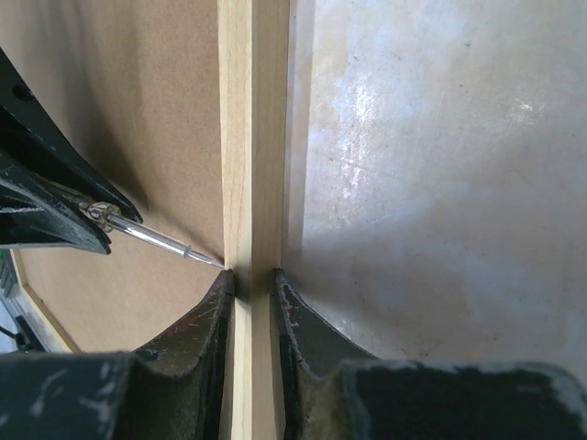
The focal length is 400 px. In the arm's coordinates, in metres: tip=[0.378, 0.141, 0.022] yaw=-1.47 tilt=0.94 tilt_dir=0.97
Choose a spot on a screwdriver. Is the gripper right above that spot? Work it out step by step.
Screwdriver: at (102, 211)
Spot straight below the gripper: (268, 271)
Error right in the image ≈ -0.082 m
Error up in the image ≈ 0.012 m
Image right, in the arm's axes = (cos(yaw), sin(yaw)) = (cos(-1.47), sin(-1.47)) = (0.101, -0.995)
Image up, in the arm's axes = (-sin(yaw), cos(yaw)) = (0.995, 0.101)
Move = error right × image right + error up × image up = -0.082 × (0.101, -0.995) + 0.012 × (0.995, 0.101) = (0.004, 0.083) m
Target = tip + move = (0.378, 0.141) + (0.004, 0.083) = (0.382, 0.224) m
Length of the move = √(0.004² + 0.083²) = 0.083 m
Lined up (within 0.02 m)? 0.083 ≥ 0.02, so no
